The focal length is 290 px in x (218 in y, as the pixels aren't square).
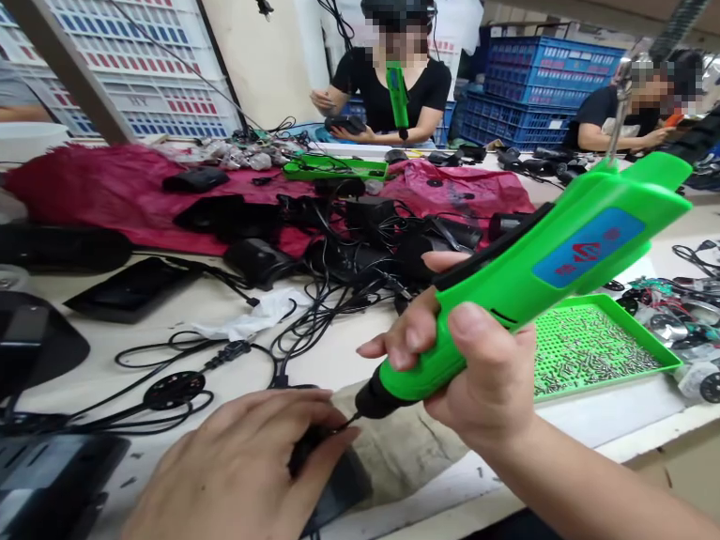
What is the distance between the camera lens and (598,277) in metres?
0.09

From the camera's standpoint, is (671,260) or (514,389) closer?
(514,389)

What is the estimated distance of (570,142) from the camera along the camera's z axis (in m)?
1.24

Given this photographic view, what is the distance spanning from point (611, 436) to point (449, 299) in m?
0.32

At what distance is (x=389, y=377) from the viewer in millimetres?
151

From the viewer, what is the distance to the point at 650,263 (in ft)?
1.55

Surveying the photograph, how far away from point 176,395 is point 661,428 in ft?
1.62

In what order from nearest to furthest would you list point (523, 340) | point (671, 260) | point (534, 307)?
point (534, 307) → point (523, 340) → point (671, 260)

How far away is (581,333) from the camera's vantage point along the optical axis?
0.34m

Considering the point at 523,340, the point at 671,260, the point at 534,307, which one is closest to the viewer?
the point at 534,307

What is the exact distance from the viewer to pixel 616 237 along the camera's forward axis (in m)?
0.08

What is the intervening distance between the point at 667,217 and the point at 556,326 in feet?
1.14

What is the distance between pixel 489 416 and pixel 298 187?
2.537 feet

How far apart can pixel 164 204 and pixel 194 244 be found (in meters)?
0.18

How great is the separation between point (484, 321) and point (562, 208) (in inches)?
2.46

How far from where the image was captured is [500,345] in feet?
0.32

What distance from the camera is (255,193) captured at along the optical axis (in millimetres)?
743

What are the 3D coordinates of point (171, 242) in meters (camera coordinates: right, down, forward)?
(-0.281, -0.057, 0.565)

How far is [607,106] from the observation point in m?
1.02

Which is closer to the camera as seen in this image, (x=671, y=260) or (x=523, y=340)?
(x=523, y=340)

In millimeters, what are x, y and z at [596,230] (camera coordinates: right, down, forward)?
(75, -17, 79)

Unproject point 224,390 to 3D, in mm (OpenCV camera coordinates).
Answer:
(-126, 158, 344)
